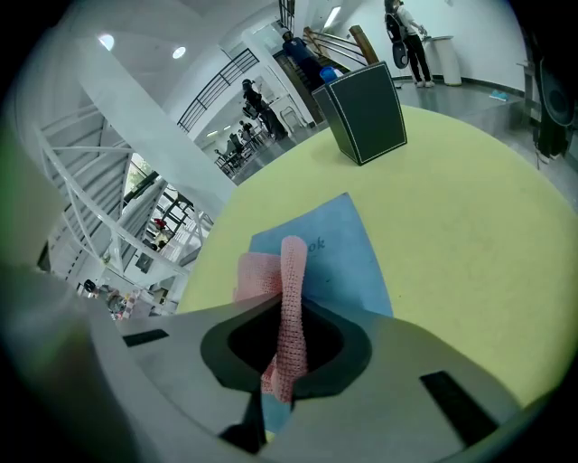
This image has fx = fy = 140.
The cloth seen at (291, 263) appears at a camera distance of 10 cm.
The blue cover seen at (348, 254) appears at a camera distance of 11 cm.
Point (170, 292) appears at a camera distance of 183 cm.
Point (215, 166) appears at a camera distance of 88 cm.
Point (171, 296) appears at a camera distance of 172 cm.
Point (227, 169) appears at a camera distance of 427 cm.
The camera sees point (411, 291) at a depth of 7 cm.
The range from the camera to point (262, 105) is 232 cm.
